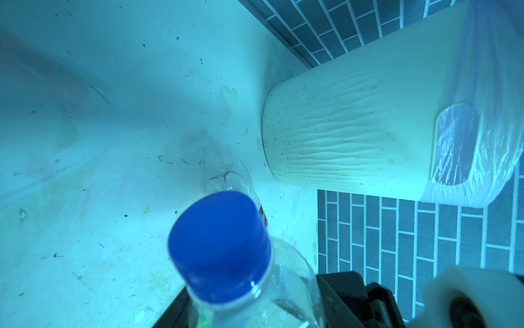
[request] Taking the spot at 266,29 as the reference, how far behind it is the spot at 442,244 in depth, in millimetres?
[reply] 120 millimetres
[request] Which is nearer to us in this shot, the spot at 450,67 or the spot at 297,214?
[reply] The spot at 450,67
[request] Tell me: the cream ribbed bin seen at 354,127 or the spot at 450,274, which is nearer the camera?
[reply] The spot at 450,274
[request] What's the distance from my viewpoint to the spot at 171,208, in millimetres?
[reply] 222 millimetres
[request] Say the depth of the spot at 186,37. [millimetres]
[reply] 234 millimetres
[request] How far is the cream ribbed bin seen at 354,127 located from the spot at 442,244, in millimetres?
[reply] 487 millimetres
